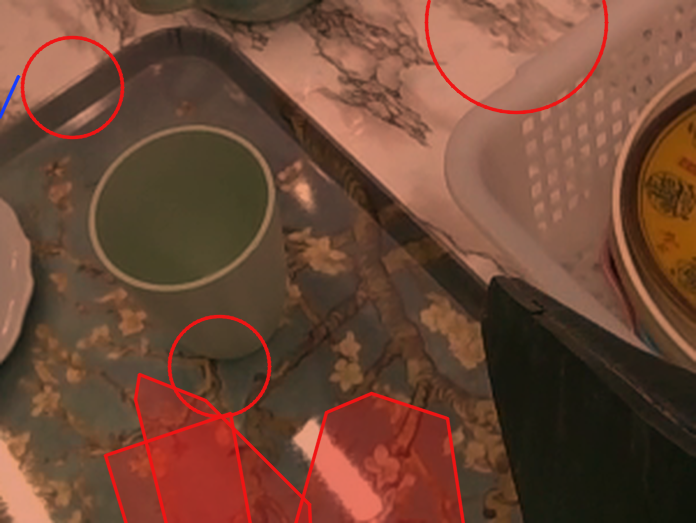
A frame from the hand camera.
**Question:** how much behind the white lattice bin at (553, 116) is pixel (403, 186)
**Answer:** 89 millimeters

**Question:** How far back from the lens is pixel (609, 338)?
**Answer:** 118 millimeters

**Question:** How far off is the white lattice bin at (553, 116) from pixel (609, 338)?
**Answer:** 301 millimeters

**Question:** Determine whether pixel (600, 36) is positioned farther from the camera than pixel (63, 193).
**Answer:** no

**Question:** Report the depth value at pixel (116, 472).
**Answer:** 427 millimeters

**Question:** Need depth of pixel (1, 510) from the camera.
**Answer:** 425 millimeters

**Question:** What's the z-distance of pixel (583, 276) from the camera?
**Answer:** 456 millimeters

